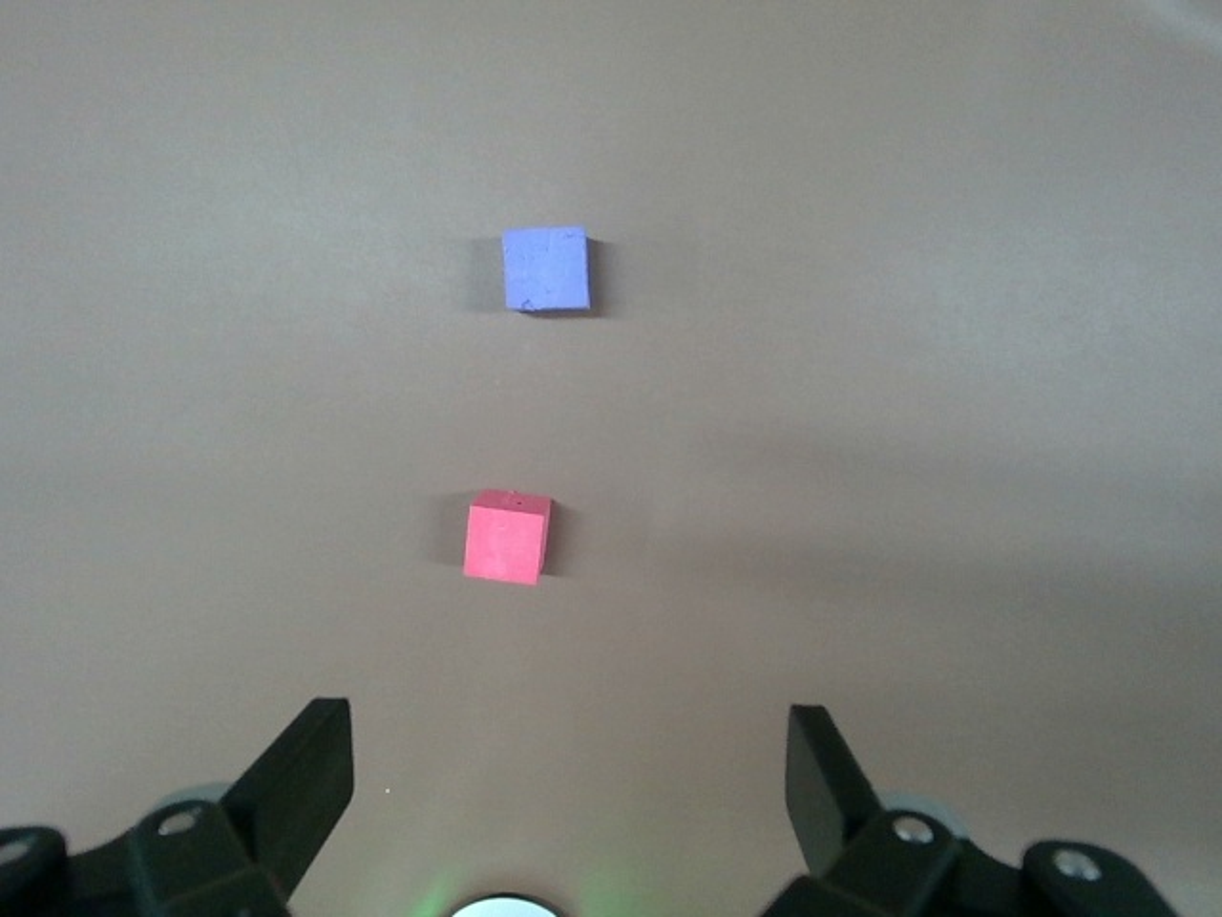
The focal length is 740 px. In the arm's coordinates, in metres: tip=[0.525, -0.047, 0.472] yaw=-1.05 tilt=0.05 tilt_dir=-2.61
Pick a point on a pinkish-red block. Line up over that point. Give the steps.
Pinkish-red block: pixel (506, 520)
Where the gripper would land: (605, 460)
Offset right in the image ≈ -0.078 m
Offset up in the image ≈ -0.039 m
Image right, in the arm's axes = (cos(yaw), sin(yaw)) = (cos(-1.05), sin(-1.05)) = (0.498, -0.867)
Image up, in the arm's axes = (-sin(yaw), cos(yaw)) = (0.867, 0.498)
Move = offset right * image right + offset up * image up = -0.078 * (0.498, -0.867) + (-0.039) * (0.867, 0.498) = (-0.073, 0.048) m
Target = tip + move = (0.525, -0.047) + (-0.073, 0.048) = (0.452, 0.001) m
Distance to move = sqrt((-0.073)^2 + 0.048^2) = 0.087 m
Lined up to begin with (within 0.02 m)? 0.087 >= 0.02, so no
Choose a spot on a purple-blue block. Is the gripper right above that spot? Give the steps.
Purple-blue block: pixel (545, 256)
Where the gripper would land: (605, 460)
Offset right in the image ≈ -0.040 m
Offset up in the image ≈ 0.163 m
Image right, in the arm's axes = (cos(yaw), sin(yaw)) = (cos(-1.05), sin(-1.05)) = (0.498, -0.867)
Image up, in the arm's axes = (-sin(yaw), cos(yaw)) = (0.867, 0.498)
Move = offset right * image right + offset up * image up = -0.040 * (0.498, -0.867) + 0.163 * (0.867, 0.498) = (0.121, 0.116) m
Target = tip + move = (0.525, -0.047) + (0.121, 0.116) = (0.646, 0.069) m
Distance to move = sqrt(0.121^2 + 0.116^2) = 0.168 m
Lined up (within 0.02 m)? 0.168 >= 0.02, so no
